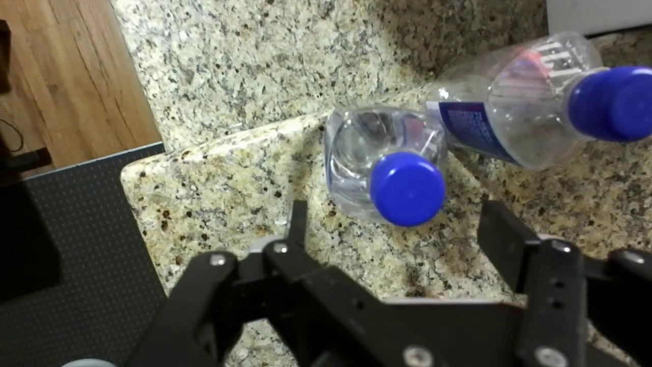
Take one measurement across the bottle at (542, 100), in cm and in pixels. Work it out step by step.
Real size ≈ 6.2 cm
Edges: (525, 43), (560, 159)
Size in pixels = √((560 - 525)² + (159 - 43)²) = 121 px
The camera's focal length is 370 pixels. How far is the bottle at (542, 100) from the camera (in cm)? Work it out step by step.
Distance = focal length × real size / size in pixels = 370 × 6.2 / 121 = 19.0 cm
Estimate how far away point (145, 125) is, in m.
1.187
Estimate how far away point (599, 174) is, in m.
0.339
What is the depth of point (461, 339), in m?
0.085
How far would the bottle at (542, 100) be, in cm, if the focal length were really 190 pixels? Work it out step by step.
Distance = focal length × real size / size in pixels = 190 × 6.2 / 121 = 9.7 cm
